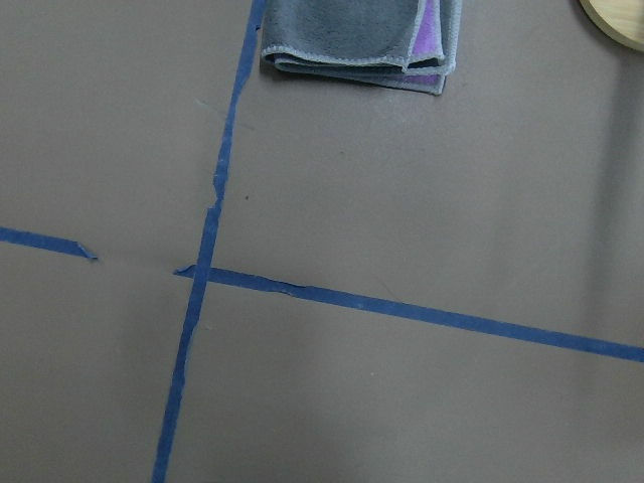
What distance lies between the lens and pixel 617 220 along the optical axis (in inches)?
12.83

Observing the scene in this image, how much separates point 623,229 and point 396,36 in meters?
0.207

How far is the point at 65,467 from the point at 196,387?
106mm

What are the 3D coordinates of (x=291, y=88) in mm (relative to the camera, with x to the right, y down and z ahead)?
(-23, -108, 332)

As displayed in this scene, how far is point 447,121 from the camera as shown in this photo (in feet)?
1.082

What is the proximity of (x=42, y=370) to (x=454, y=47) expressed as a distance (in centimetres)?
36.4

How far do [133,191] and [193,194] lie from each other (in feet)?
0.140

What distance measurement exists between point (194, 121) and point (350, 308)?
0.566ft

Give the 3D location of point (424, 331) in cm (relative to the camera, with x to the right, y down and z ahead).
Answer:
(7.0, 6.4, 32.3)

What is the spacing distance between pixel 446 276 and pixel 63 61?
1.025 feet

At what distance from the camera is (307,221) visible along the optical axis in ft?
1.073

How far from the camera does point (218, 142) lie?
330 millimetres

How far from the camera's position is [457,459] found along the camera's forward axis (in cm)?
31.9

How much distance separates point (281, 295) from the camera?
1.067 ft

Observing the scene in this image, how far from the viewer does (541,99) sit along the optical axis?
33.0 cm

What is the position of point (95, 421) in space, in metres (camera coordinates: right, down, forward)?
(-0.158, 0.126, 0.322)

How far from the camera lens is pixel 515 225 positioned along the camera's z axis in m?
0.326

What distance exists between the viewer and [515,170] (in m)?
0.328
